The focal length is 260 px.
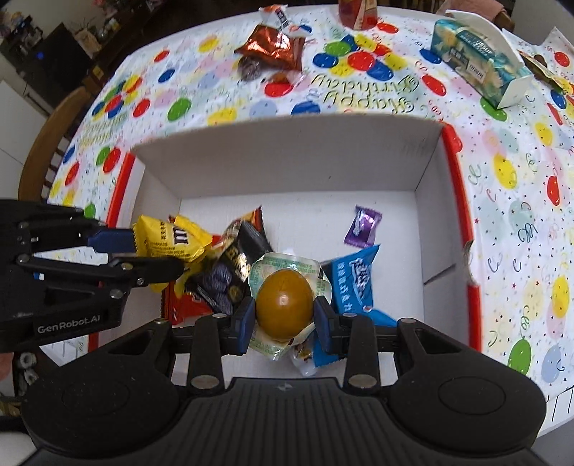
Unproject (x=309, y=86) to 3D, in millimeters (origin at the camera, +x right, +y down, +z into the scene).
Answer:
(36, -215, 335)

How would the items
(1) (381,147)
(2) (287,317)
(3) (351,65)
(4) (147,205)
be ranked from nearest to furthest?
(2) (287,317), (1) (381,147), (4) (147,205), (3) (351,65)

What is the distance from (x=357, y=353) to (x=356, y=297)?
110 millimetres

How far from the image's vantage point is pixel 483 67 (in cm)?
24.1

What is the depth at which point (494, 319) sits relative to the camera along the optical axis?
20.2 cm

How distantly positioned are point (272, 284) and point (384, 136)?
145mm

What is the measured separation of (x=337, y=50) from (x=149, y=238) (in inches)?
15.81

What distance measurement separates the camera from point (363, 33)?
1.189 ft

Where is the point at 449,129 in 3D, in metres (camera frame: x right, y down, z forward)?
(0.125, -0.082, 0.162)

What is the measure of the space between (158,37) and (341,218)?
290.0cm

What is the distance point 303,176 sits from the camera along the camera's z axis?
0.26 metres

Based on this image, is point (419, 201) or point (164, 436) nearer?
point (164, 436)

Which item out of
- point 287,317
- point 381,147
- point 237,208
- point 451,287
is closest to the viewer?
point 287,317

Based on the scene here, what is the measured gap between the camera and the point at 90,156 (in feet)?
1.29

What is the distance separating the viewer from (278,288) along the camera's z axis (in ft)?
0.46

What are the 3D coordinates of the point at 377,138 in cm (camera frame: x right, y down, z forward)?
(7.5, -8.0, 19.5)

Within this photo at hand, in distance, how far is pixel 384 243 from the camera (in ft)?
0.82

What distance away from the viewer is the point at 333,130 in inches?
7.65

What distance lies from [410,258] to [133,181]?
0.901ft

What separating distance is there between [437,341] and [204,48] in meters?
0.59

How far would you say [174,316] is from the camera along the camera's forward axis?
238mm

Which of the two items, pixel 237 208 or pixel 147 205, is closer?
pixel 147 205

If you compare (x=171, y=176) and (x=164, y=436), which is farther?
(x=171, y=176)
